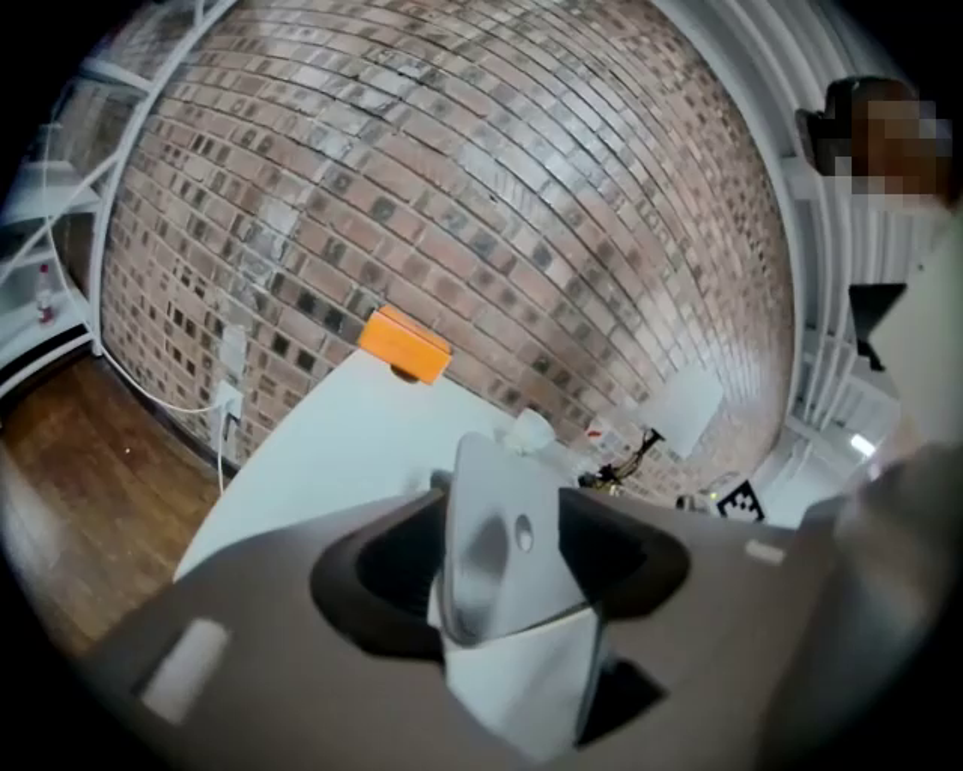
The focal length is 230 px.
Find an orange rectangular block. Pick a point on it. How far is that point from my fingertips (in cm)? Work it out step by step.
Where the fingertips would meet: pixel (499, 487), depth: about 11.0 cm
Orange rectangular block: pixel (405, 344), depth: about 34.9 cm
Ahead = object depth - fingertip depth = 34.9 - 11.0 = 23.9 cm
Right of the fingertips: about -13.4 cm
Down from the fingertips: about -11.6 cm
Straight-line distance = sqrt(ahead^2 + right^2 + down^2) = sqrt(23.9^2 + (-13.4)^2 + (-11.6)^2) = 29.8 cm
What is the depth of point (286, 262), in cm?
31.7
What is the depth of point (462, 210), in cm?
35.1
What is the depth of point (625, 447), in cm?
69.3
